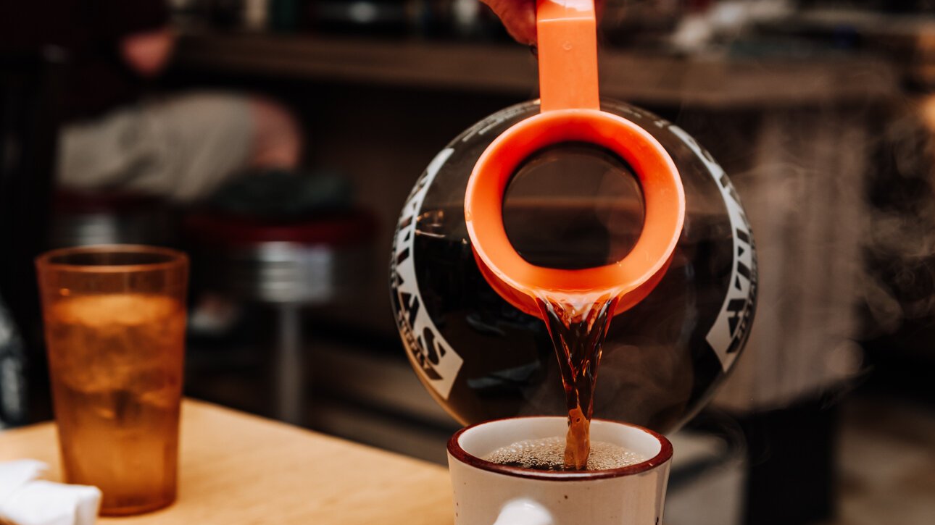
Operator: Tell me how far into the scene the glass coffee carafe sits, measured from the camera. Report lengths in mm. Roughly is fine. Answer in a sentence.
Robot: It's roughly 717 mm from the lens.
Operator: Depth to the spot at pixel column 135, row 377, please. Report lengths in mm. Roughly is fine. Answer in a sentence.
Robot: It's roughly 835 mm from the lens.
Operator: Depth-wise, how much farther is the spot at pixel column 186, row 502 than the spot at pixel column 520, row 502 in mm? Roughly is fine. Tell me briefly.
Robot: Looks like 264 mm.
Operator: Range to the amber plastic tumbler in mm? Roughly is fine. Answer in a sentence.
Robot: It's about 829 mm away.
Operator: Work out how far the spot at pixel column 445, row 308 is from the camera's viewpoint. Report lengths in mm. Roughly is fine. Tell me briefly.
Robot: 748 mm from the camera.
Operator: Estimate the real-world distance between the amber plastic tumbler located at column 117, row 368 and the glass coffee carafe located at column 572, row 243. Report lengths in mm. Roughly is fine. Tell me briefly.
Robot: Estimated: 248 mm.
